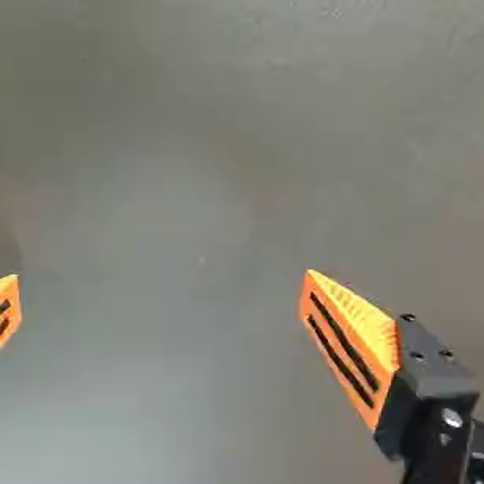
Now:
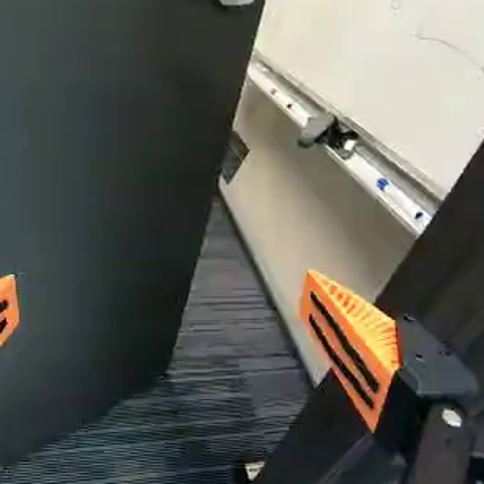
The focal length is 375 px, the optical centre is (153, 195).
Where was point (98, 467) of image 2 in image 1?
out of view
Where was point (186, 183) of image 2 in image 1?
hidden
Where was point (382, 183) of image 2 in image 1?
out of view
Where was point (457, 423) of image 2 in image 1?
on the gripper
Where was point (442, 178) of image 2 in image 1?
out of view
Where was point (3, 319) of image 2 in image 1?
on the gripper
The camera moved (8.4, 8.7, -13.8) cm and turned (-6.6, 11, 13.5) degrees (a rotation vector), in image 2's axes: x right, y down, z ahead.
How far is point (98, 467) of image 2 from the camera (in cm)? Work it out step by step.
Match in image 1: out of view, so can't triangulate
Estimated depth ≈ 81.1 cm
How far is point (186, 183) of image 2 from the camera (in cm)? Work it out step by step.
Match in image 1: hidden, so can't triangulate
Estimated depth ≈ 63.6 cm
